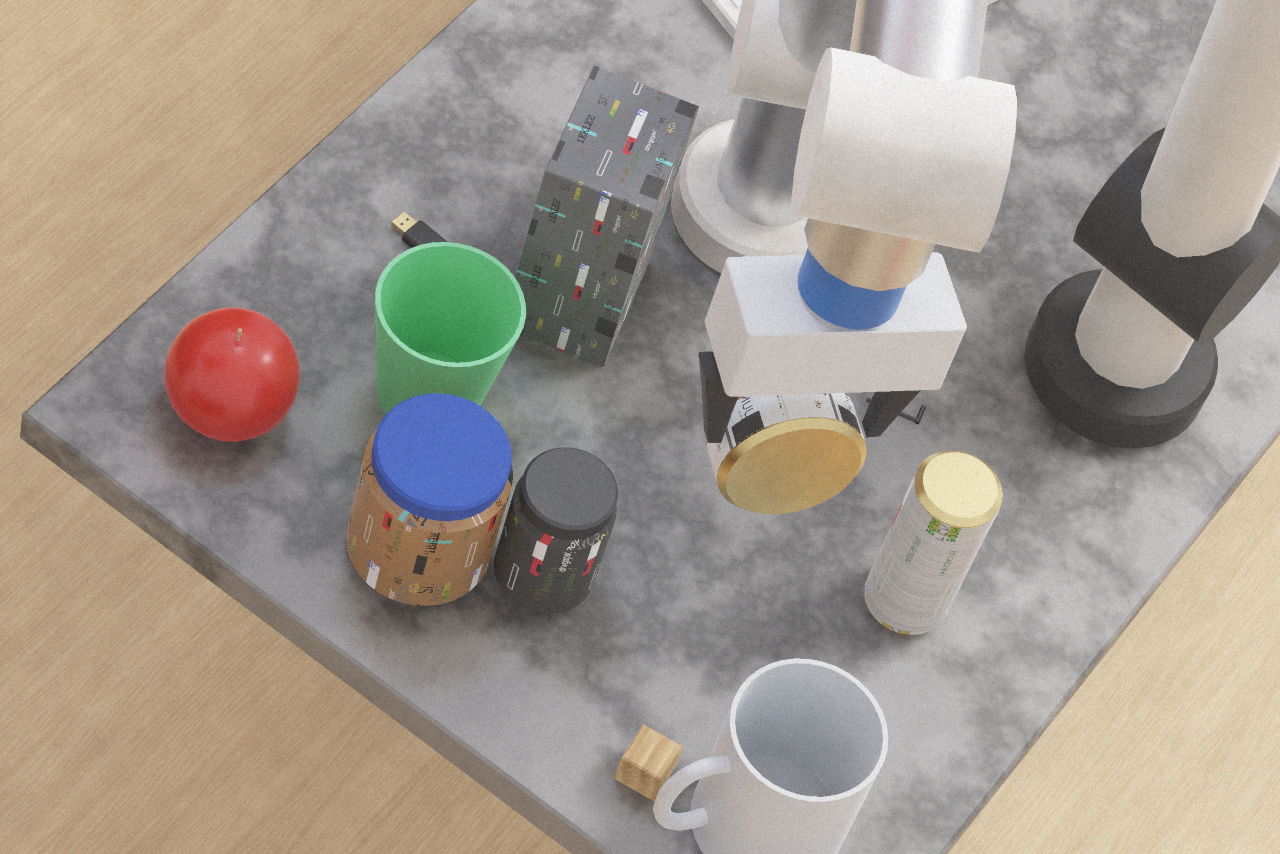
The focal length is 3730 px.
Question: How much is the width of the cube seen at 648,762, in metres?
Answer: About 0.03 m.

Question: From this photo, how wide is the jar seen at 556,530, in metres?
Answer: About 0.06 m.

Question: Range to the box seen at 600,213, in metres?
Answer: About 2.22 m.

